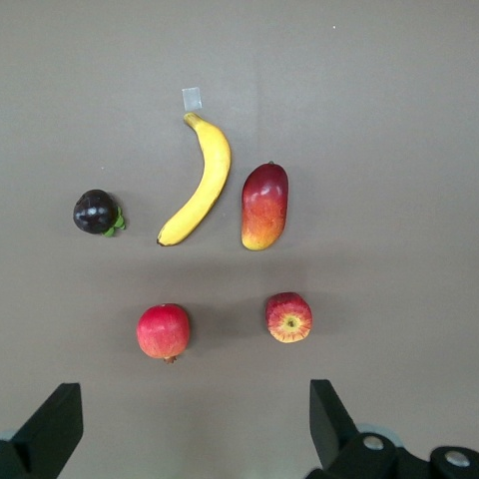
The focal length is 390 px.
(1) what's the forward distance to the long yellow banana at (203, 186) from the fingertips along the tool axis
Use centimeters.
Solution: 37.8 cm
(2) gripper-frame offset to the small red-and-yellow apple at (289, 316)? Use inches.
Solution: 4.0 in to the right, 2.8 in down, 14.3 in forward
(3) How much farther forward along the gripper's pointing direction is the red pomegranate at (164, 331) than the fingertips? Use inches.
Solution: 14.5 in
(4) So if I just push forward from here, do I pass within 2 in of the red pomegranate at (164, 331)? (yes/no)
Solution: No
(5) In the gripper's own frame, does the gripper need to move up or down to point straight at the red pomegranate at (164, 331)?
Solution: Down
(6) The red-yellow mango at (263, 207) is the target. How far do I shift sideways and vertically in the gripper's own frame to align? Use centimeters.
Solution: 6.4 cm to the right, 8.0 cm up
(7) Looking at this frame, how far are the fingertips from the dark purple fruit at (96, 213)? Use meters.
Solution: 0.411 m
